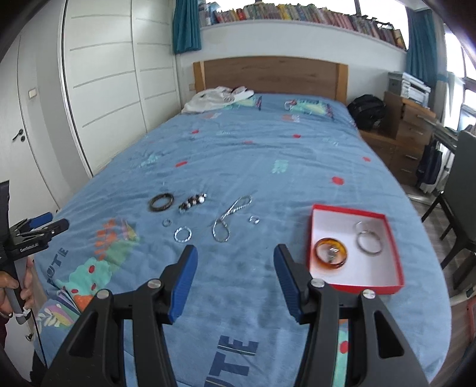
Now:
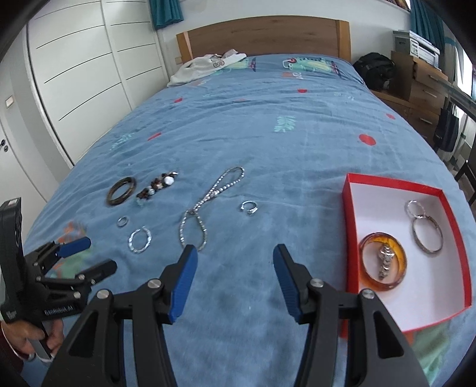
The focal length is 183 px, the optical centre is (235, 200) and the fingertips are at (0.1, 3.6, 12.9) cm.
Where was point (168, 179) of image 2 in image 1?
[201, 199]
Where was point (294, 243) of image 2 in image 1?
[279, 239]
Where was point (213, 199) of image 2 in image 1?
[232, 214]
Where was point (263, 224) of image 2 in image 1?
[262, 229]
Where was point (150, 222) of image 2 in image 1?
[189, 224]
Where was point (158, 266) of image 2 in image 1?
[199, 250]
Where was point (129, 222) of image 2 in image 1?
[172, 223]
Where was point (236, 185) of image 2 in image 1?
[246, 207]
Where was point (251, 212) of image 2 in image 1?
[255, 222]
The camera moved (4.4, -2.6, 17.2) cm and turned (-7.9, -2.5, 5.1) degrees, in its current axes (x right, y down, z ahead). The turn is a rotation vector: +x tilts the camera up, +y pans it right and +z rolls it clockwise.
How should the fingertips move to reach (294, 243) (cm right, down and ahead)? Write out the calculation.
Same point in image 1: (279, 239)
Lens distortion: small
With the camera's turn undone = (279, 239) rotated by (7.9, 2.5, -5.1) degrees = (289, 209)
Parallax in y = 209 - 243 = -34 px
Pixels from centre = 209 - 200 = 9 px
Depth = (focal length × move down - pixels from centre × move ahead) / parallax = (183 × (-2.6) - 9 × 17.2) / (-34) = (-475.8 - 154.8) / (-34) = -630.6 / (-34) = 18.5 cm
Right of the camera ≈ 6.4 cm
Down from the camera ≈ 4.7 cm
From the fingertips = (right, down, depth) - fingertips = (6.4, 4.7, 18.5) - (0.1, 3.6, 12.9) = (6.3, 1.1, 5.6) cm
Is that point where the fingertips would close? no
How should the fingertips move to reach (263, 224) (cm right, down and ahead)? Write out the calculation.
Same point in image 1: (262, 229)
Lens distortion: small
With the camera's turn undone = (262, 229) rotated by (7.9, 2.5, -5.1) degrees = (271, 201)
Parallax in y = 201 - 224 = -23 px
Pixels from centre = 201 - 200 = 1 px
Depth = (focal length × move down - pixels from centre × move ahead) / parallax = (183 × (-2.6) - 1 × 17.2) / (-23) = (-475.8 - 17.2) / (-23) = -493 / (-23) = 21.4 cm
Right of the camera = (x - centre x) × depth / focal length = (263 - 235) × 21.4 / 183 = 3.3 cm
Down from the camera = (y - centre y) × depth / focal length = (224 - 200) × 21.4 / 183 = 2.8 cm
From the fingertips = (right, down, depth) - fingertips = (3.3, 2.8, 21.4) - (0.1, 3.6, 12.9) = (3.2, -0.8, 8.5) cm
Is that point where the fingertips would close? no
